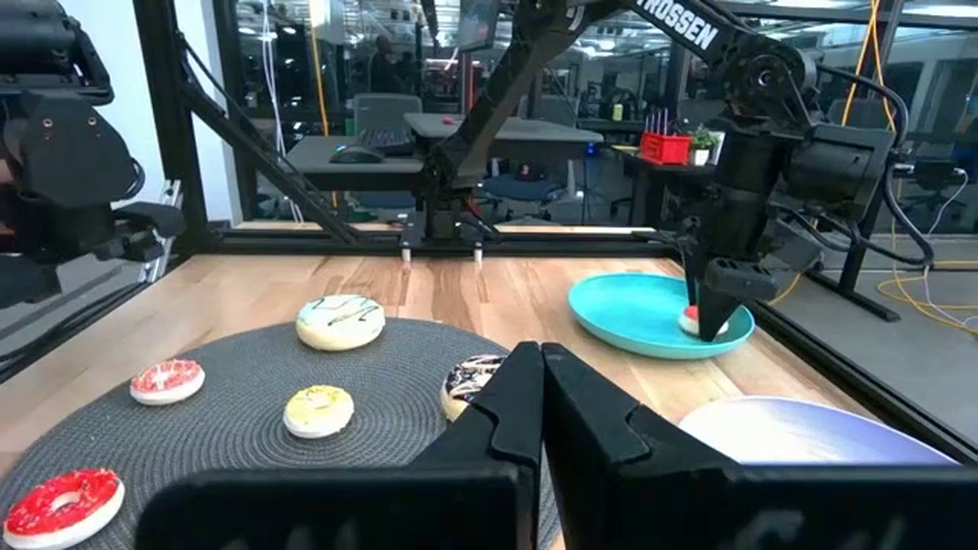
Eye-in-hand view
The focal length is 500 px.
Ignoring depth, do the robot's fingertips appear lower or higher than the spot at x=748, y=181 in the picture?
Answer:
Lower.
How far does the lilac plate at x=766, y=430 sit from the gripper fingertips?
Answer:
Roughly 35.1 cm.
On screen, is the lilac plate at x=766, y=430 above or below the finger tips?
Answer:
Below.
